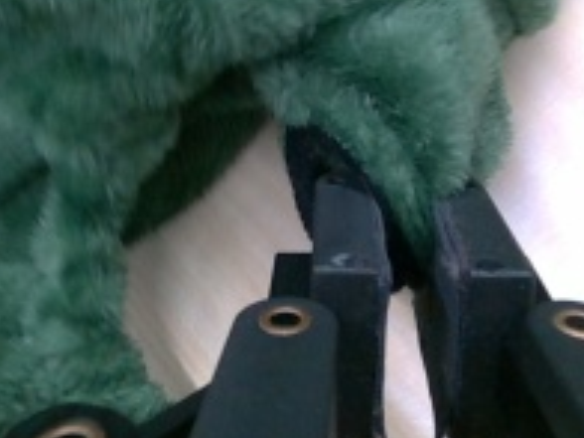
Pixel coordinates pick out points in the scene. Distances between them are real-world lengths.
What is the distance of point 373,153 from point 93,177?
0.157ft

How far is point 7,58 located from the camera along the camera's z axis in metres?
0.10

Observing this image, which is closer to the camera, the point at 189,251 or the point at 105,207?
the point at 105,207

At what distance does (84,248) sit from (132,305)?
45mm

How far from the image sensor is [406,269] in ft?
0.30

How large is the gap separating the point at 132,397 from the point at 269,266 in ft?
0.19

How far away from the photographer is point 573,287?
14.4 centimetres

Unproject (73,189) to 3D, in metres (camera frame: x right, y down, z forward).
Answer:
(-0.036, -0.005, 0.111)

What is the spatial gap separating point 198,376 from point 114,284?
1.48 inches

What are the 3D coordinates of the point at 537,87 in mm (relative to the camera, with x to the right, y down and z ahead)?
(66, -35, 168)

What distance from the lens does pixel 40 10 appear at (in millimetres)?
90

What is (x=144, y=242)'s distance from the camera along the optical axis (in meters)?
0.16

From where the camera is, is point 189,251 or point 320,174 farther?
point 189,251

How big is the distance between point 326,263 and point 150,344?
3.46 inches

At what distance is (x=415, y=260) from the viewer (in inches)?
3.49

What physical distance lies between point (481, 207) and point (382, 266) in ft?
0.07

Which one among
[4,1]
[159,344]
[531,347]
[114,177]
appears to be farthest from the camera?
[159,344]

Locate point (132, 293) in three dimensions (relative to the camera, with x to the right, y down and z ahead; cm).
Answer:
(-3.7, 1.7, 15.8)

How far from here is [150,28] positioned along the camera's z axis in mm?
89

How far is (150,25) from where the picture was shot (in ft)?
0.29

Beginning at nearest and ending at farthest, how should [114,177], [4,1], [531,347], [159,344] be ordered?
1. [531,347]
2. [4,1]
3. [114,177]
4. [159,344]

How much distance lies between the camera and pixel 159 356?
150mm
